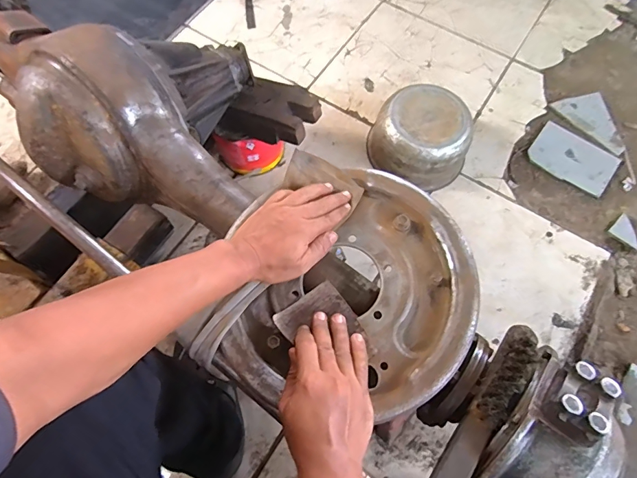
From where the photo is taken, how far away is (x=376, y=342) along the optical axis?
439 millimetres

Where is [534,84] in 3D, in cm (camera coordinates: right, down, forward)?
(56.1, -40.0, 103.5)

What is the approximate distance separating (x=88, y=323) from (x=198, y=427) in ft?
1.130

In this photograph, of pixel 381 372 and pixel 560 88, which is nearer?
pixel 381 372

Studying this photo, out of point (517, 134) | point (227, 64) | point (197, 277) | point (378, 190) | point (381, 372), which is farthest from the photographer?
point (517, 134)

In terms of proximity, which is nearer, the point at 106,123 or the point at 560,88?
the point at 106,123

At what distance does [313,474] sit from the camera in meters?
0.341

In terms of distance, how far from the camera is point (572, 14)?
44.11 inches

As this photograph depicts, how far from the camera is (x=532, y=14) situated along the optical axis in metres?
1.120

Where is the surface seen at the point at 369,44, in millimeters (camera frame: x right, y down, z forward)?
(138, -525, 1081)

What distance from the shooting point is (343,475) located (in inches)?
13.41

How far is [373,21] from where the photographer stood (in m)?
1.113

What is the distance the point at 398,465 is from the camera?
2.324ft

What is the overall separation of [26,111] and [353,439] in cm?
55.7

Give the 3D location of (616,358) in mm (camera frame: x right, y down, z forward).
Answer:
(585, 234, 782)

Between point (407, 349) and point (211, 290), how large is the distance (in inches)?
8.55

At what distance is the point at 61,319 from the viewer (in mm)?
285

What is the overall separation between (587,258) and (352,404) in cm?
74.0

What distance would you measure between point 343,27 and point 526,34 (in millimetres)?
501

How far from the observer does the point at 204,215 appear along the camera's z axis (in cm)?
55.5

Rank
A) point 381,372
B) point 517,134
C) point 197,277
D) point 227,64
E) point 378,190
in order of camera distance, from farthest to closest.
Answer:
point 517,134 → point 227,64 → point 378,190 → point 381,372 → point 197,277

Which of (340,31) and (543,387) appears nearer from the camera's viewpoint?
(543,387)

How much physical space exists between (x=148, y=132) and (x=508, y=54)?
97.5 cm
